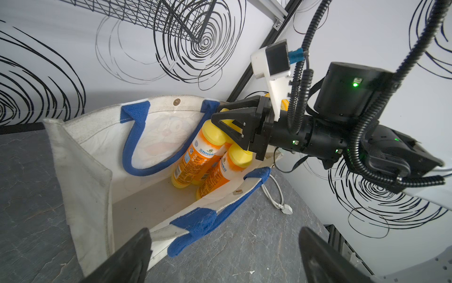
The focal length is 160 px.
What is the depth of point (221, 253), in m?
0.383
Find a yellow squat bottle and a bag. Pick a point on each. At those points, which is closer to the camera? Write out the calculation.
Yellow squat bottle: at (209, 140), depth ≈ 29.2 cm
Bag: at (118, 149), depth ≈ 23.7 cm
Compare the depths: 23.7 < 29.2
Closer to the camera: bag
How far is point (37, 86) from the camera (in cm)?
32.5
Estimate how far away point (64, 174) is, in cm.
18.1
